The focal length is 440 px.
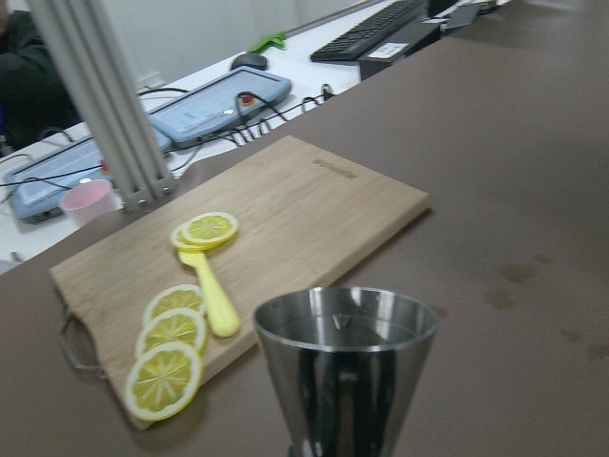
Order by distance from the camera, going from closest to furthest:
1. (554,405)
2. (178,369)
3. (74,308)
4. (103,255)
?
1. (554,405)
2. (178,369)
3. (74,308)
4. (103,255)

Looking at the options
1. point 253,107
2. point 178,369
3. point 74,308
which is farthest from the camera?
point 253,107

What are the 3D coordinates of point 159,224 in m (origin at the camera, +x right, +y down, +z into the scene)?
(-0.163, -0.004, 0.499)

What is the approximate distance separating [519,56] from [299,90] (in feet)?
1.56

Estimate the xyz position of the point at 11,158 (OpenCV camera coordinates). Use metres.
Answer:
(-0.695, -0.165, 1.050)

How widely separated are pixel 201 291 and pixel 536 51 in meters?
0.65

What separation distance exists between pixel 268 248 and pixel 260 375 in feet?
0.42

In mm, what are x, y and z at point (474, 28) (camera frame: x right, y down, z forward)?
(324, -383, 848)

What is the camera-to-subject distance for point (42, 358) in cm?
40.1

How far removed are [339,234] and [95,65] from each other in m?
0.31

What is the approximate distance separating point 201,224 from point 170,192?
0.13m

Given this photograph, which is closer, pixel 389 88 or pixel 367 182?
pixel 367 182

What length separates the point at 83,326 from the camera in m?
0.42

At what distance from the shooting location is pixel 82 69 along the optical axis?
459 mm

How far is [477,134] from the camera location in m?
0.56

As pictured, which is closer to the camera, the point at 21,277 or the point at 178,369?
the point at 178,369

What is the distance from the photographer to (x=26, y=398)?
1.212ft

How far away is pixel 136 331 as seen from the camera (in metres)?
0.38

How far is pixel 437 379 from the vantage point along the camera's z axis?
12.39 inches

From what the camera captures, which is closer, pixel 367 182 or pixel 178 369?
pixel 178 369

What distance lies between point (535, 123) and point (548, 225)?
0.641 ft

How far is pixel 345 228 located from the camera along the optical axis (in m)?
0.43

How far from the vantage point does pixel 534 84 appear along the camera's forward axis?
2.054 feet
